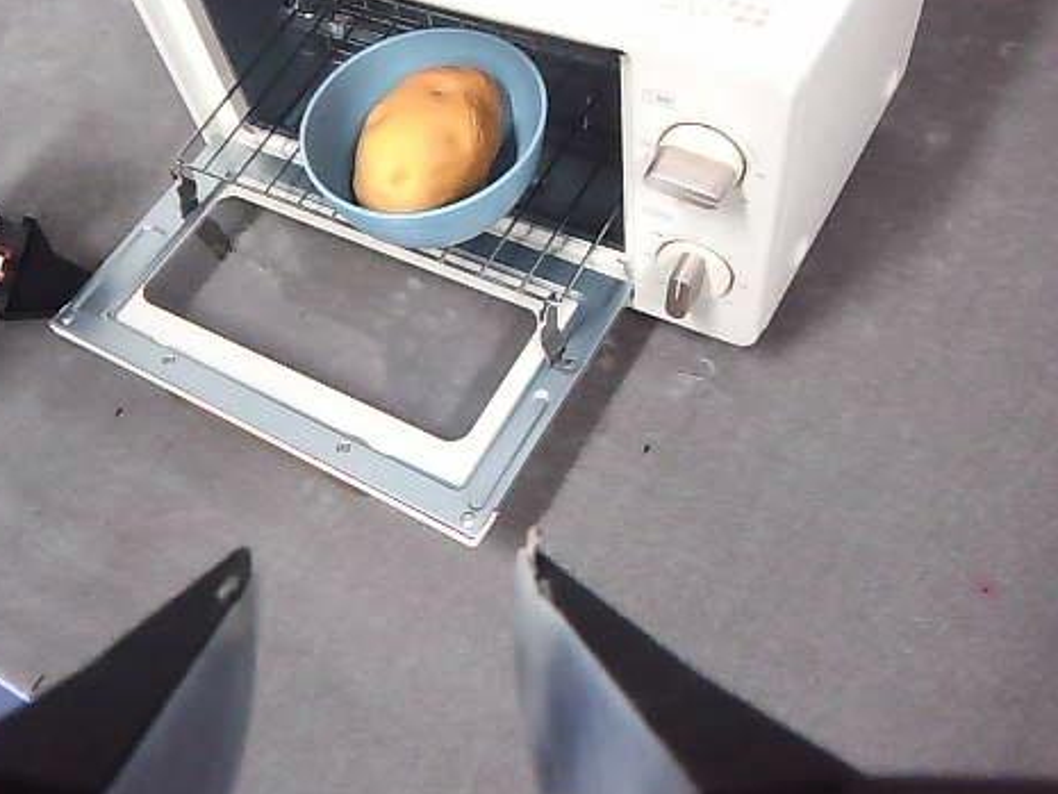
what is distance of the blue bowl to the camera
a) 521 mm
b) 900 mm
a
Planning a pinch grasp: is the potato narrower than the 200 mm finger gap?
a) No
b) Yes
b
